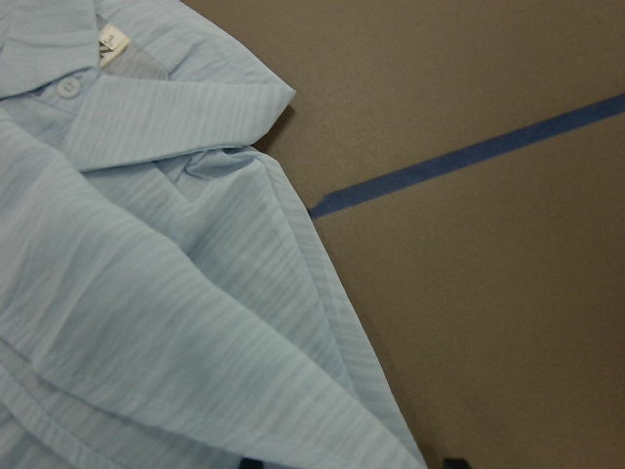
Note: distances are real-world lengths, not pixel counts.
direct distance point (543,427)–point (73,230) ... 190 mm
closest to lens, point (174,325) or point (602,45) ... Point (174,325)
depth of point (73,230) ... 180 mm
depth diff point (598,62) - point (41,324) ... 61 mm
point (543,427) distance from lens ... 158 mm
